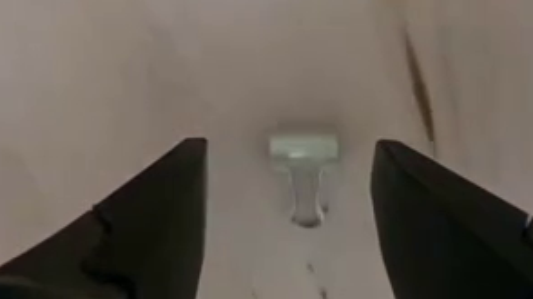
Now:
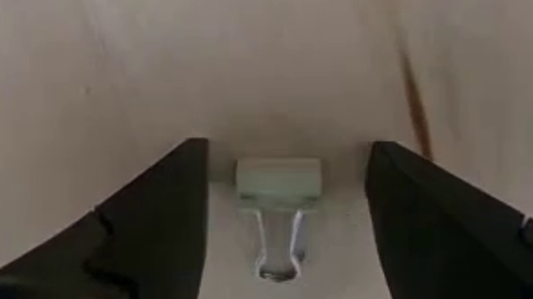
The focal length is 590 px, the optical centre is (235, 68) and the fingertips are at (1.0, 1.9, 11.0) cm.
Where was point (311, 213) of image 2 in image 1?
[333, 170]
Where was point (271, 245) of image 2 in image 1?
[299, 197]
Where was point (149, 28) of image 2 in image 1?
[199, 25]
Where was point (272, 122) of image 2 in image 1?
[297, 100]
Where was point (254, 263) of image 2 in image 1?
[285, 212]
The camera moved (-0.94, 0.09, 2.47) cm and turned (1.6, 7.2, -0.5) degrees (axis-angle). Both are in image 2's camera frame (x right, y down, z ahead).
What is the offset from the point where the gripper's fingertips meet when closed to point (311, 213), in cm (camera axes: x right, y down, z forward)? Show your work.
Match in image 1: (333, 170)
Lens distortion: small
With the camera's turn undone = (333, 170) rotated by (-1.6, -7.2, 0.5) degrees = (257, 186)
Parallax in x = 257 − 311 = -54 px
Pixels from centre = 257 − 235 = 22 px
Depth = (focal length × move right − pixels from centre × move ahead) ÷ parallax = (590 × (-0.94) − 22 × 2.47) ÷ (-54) = (-554.6 − 54.34) ÷ (-54) = -608.94 ÷ (-54) = 11.3 cm
Right of the camera = (x − centre x) × depth ÷ focal length = (311 − 235) × 11.3 ÷ 590 = 1.5 cm
Down from the camera = (y − centre y) × depth ÷ focal length = (213 − 68) × 11.3 ÷ 590 = 2.8 cm
Offset = (right, down, depth) − fingertips = (1.5, 2.8, 11.3) − (1.0, 1.9, 11.0) = (0.5, 0.9, 0.3) cm
Between the fingers? yes
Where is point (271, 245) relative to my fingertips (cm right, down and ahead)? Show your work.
Match in image 1: (299, 197)
Lens distortion: small
With the camera's turn undone = (299, 197) rotated by (-1.6, -7.2, 0.5) degrees = (224, 214)
Parallax in x = 224 − 271 = -47 px
Pixels from centre = 224 − 235 = -11 px
Depth = (focal length × move right − pixels from centre × move ahead) ÷ parallax = (590 × (-0.94) − (-11) × 2.47) ÷ (-47) = (-554.6 − (-27.17)) ÷ (-47) = -527.43 ÷ (-47) = 11.2 cm
Right of the camera = (x − centre x) × depth ÷ focal length = (271 − 235) × 11.2 ÷ 590 = 0.7 cm
Down from the camera = (y − centre y) × depth ÷ focal length = (245 − 68) × 11.2 ÷ 590 = 3.4 cm
Offset = (right, down, depth) − fingertips = (0.7, 3.4, 11.2) − (1.0, 1.9, 11.0) = (-0.3, 1.5, 0.2) cm
Between the fingers? maybe
